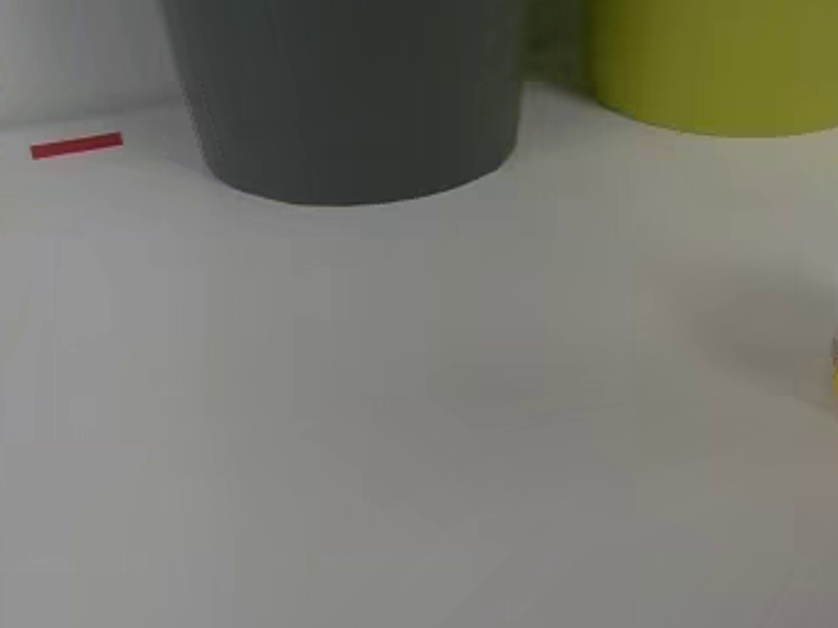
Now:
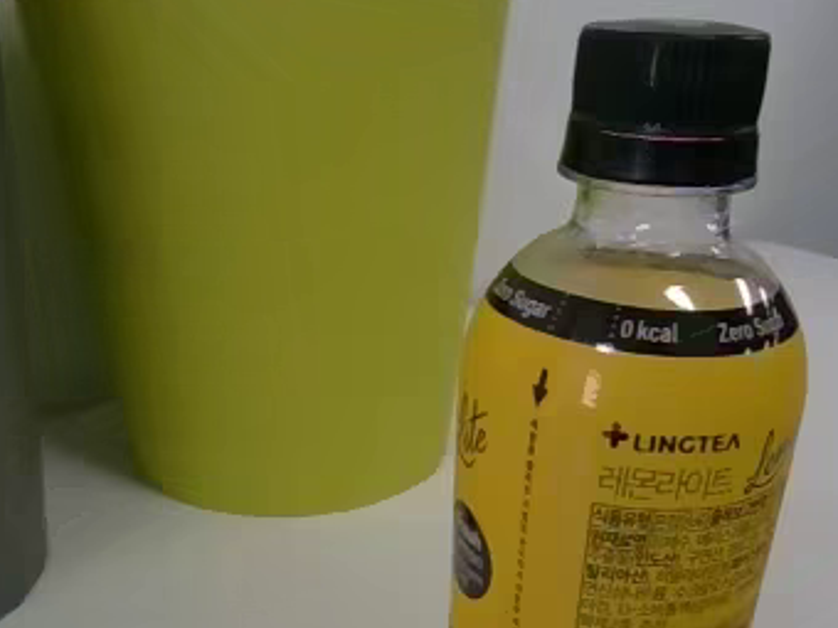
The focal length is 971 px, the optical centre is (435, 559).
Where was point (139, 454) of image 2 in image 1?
[601, 77]
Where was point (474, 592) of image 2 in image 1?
out of view
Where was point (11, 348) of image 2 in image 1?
out of view
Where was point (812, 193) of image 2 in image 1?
out of view
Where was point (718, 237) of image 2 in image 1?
out of view
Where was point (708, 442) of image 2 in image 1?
out of view
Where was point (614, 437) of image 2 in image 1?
out of view
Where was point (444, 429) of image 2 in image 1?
out of view
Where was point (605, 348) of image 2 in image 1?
out of view
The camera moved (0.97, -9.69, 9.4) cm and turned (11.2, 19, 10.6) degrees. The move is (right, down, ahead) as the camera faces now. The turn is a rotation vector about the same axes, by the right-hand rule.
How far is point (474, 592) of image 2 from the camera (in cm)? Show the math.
Match in image 1: out of view, so can't triangulate
Estimated depth ≈ 18.6 cm
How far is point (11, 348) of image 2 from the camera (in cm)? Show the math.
Match in image 1: out of view, so can't triangulate
Estimated depth ≈ 33.5 cm
